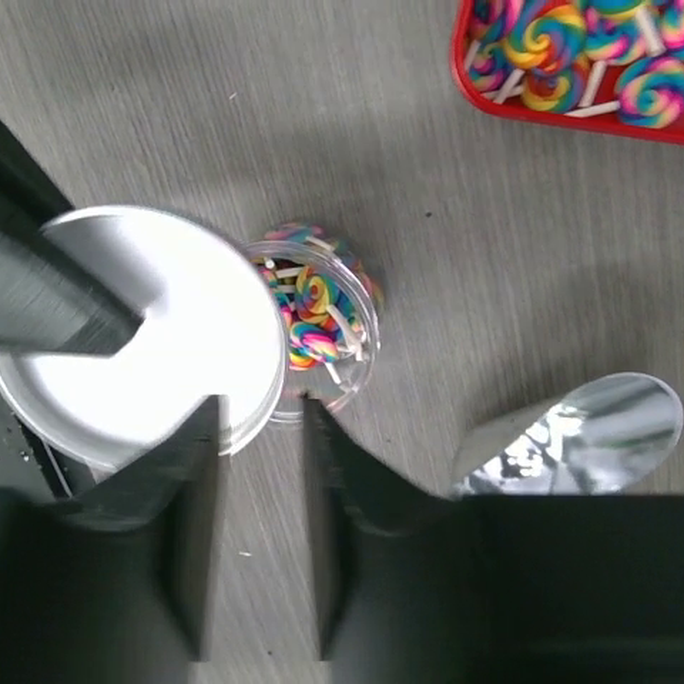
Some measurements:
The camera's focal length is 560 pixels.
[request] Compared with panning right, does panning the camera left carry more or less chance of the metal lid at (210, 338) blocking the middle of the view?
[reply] More
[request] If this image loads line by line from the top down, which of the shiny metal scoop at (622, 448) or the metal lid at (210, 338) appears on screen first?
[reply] The metal lid
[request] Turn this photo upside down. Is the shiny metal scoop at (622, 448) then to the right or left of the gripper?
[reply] Left
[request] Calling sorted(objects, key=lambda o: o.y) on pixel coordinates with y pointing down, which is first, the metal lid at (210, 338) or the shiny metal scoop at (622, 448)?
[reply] The metal lid
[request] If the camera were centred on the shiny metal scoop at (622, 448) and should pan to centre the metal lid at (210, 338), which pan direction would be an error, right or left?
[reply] Right
